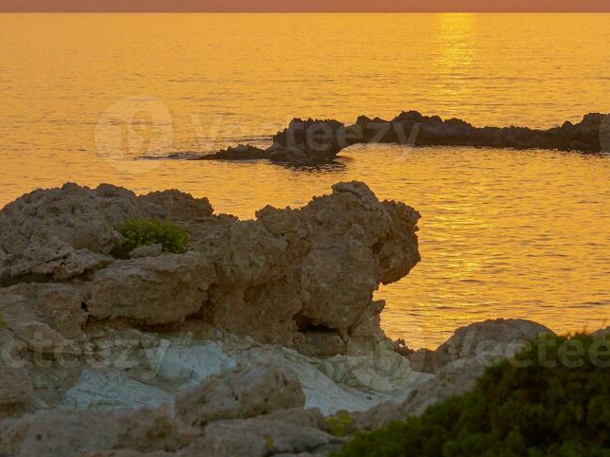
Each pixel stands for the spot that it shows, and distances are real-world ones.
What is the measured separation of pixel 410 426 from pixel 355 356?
36.8ft

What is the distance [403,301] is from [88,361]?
2192 cm

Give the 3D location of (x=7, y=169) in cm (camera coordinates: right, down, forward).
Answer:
(-1831, -373, 8088)

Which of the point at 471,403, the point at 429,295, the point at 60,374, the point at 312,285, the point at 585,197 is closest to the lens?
the point at 471,403

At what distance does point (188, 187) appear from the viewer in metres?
72.9

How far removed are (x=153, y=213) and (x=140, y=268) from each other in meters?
2.49

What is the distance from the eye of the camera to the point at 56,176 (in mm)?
77340

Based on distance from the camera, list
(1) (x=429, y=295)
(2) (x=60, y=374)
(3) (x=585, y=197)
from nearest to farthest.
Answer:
(2) (x=60, y=374) → (1) (x=429, y=295) → (3) (x=585, y=197)

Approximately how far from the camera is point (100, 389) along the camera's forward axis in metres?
16.4

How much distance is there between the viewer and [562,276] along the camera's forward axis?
4445 centimetres

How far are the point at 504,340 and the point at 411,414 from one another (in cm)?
966

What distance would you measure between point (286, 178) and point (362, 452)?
6998 centimetres

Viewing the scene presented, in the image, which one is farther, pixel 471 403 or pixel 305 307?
pixel 305 307

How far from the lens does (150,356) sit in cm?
1743

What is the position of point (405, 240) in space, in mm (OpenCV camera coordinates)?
(1701, 204, 21391)

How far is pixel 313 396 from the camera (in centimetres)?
1743

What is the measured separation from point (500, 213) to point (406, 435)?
53.7 meters

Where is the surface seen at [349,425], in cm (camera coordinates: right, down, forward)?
(36, 157, 1024)

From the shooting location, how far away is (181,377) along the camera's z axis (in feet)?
57.1

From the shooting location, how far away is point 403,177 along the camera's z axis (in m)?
77.4

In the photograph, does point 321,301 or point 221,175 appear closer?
point 321,301

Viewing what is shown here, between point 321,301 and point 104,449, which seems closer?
point 104,449

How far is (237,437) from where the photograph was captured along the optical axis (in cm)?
943
